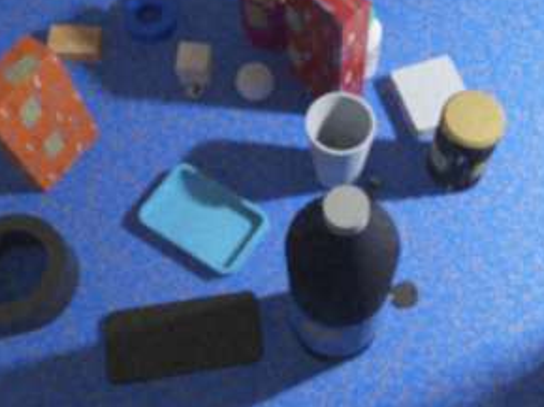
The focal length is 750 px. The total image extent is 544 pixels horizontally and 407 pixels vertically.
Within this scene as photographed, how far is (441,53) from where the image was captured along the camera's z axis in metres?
0.90

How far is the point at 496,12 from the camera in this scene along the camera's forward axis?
3.004 feet

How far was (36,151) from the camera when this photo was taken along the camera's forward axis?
2.598 feet

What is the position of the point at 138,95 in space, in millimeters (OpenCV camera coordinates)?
(-154, -127, 895)

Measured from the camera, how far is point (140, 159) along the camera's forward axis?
2.830 ft

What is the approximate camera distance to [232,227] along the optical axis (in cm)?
82.2

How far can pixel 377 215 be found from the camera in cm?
53.8

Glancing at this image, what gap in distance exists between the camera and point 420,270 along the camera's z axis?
794 mm

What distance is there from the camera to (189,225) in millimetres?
826

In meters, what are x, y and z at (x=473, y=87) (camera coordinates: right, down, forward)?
(0.243, -0.140, 0.875)

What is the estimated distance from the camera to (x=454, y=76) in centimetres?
85.3

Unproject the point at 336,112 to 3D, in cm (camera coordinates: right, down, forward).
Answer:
(6.7, -9.6, 77.8)
